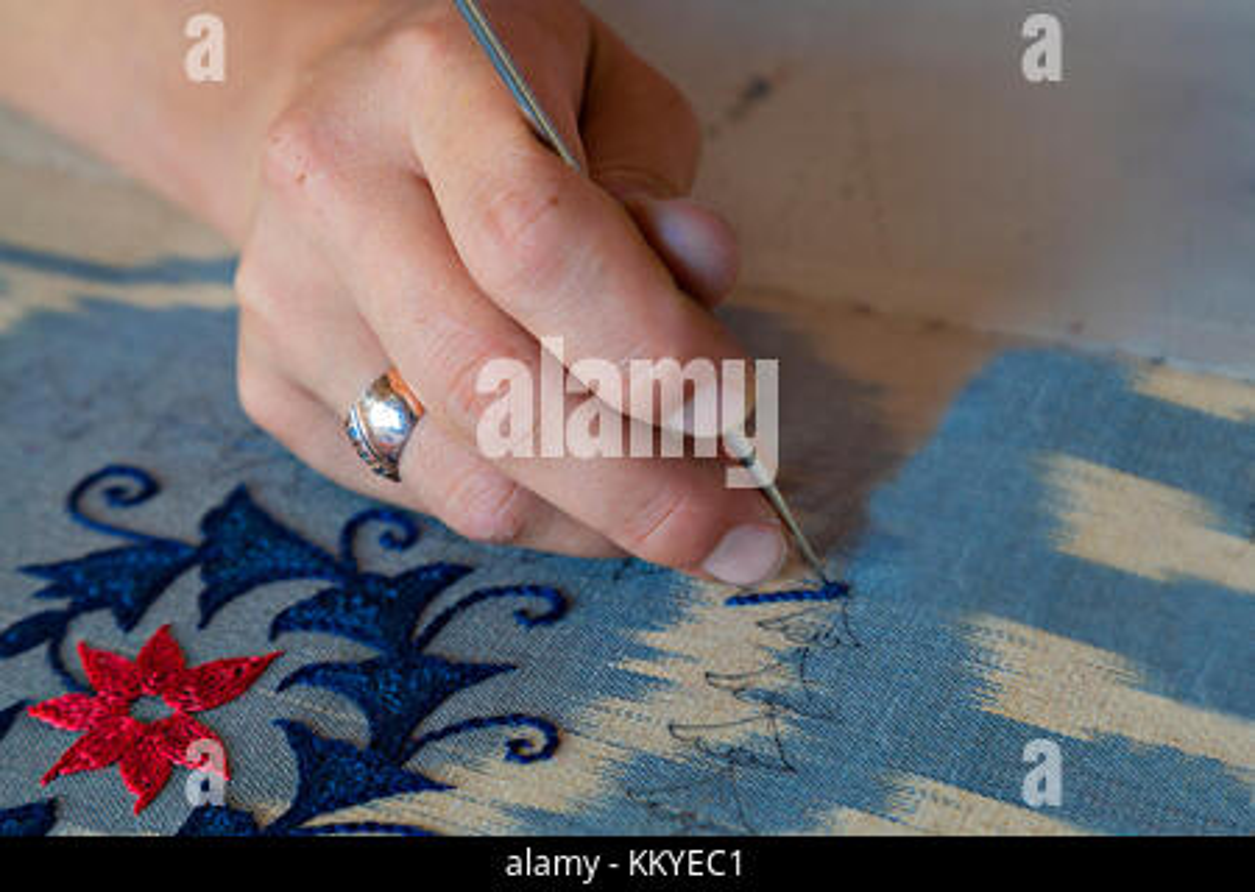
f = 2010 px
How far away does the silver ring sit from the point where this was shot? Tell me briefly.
I'd estimate 32.8 centimeters.
